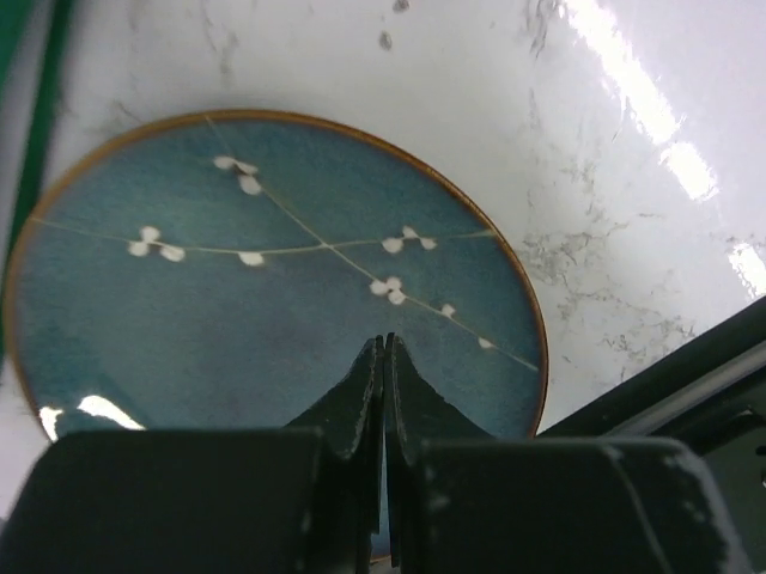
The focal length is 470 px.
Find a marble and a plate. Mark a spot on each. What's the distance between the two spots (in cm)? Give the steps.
Marble: pixel (600, 124), depth ≈ 17.0 cm
Plate: pixel (204, 275), depth ≈ 19.0 cm
Offset across the image ≈ 16.2 cm
Depth offset = 19.0 - 17.0 = 2.0 cm
Straight-line distance = √(offset across the image² + depth offset²) = √(16.2² + 2.0²) = 16.3 cm
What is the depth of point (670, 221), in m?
0.184
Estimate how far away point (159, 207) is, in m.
0.170
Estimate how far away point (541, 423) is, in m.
0.228
